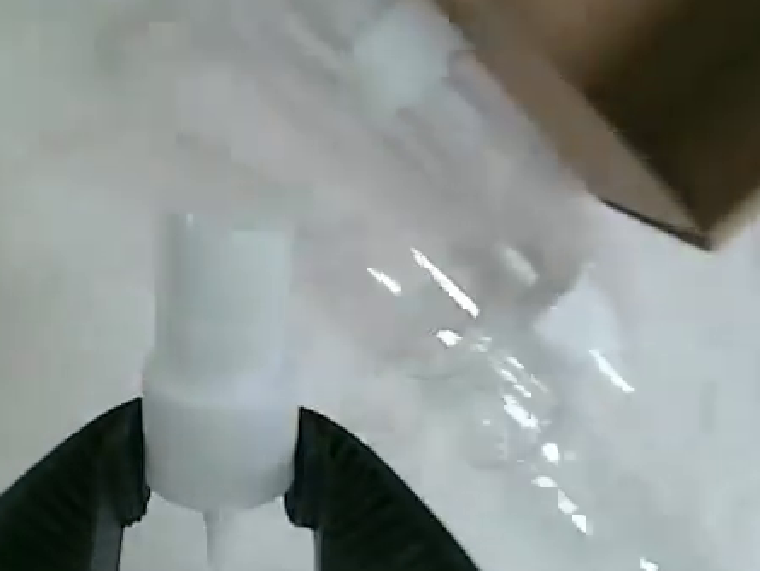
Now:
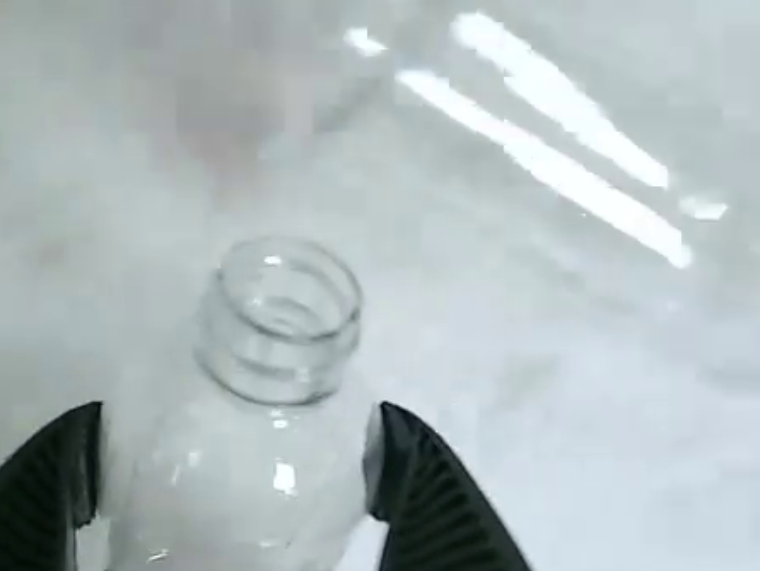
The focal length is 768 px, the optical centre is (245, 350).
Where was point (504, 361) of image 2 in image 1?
out of view
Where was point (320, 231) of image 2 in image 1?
hidden
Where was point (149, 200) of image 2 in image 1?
hidden
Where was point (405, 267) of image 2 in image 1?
hidden
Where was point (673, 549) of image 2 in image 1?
out of view
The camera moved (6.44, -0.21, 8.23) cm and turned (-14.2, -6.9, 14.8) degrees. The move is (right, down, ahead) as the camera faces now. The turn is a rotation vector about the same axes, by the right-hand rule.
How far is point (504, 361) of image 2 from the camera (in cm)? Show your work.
In image 1: out of view, so can't triangulate
Depth by eye: about 16.1 cm
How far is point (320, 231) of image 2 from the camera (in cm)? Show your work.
In image 1: hidden, so can't triangulate
Depth by eye: about 14.5 cm
